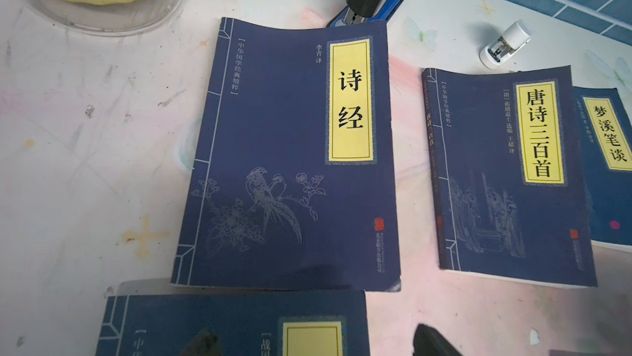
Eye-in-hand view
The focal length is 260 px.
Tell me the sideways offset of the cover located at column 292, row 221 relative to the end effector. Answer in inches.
It's 0.6 inches left.
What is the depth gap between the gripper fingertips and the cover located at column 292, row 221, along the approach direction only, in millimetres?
Roughly 73 millimetres ahead of the tips.
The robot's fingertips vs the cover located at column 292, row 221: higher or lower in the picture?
The robot's fingertips are lower in the picture.
